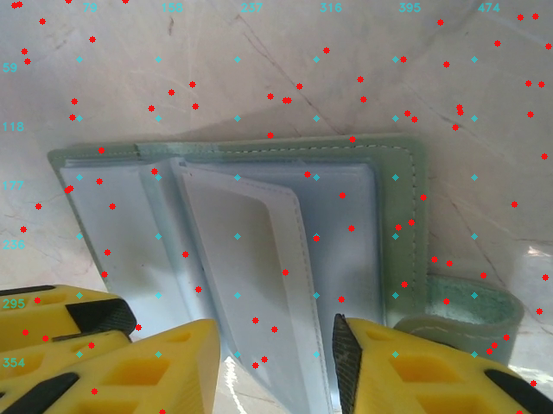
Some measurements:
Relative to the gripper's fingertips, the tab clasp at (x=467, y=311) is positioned 5.2 centimeters right, 0.6 centimeters up and 0.3 centimeters forward.
